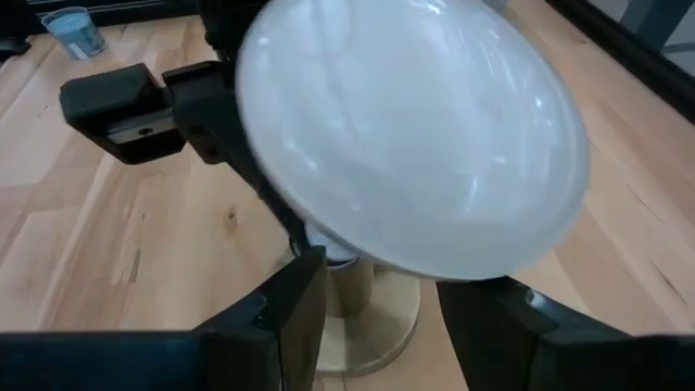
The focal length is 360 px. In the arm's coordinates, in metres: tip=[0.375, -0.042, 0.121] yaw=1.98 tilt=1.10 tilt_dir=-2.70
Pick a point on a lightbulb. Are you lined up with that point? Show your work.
Lightbulb: at (416, 134)
Going straight down, the gripper lands at: (382, 258)
Gap right in the picture ≈ 0.008 m
Gap up in the picture ≈ 0.006 m
Picture right, in the arm's axes = (cos(yaw), sin(yaw)) = (cos(1.98), sin(1.98)) = (-0.398, 0.917)
Picture up, in the arm's axes = (-sin(yaw), cos(yaw)) = (-0.917, -0.398)
Move = gap right * picture right + gap up * picture up = 0.008 * (-0.398, 0.917) + 0.006 * (-0.917, -0.398) = (-0.009, 0.005) m
Target = tip + move = (0.375, -0.042) + (-0.009, 0.005) = (0.366, -0.037) m
Distance to move = sqrt((-0.009)^2 + 0.005^2) = 0.010 m
Lined up (within 0.02 m)? 0.010 < 0.02, so yes
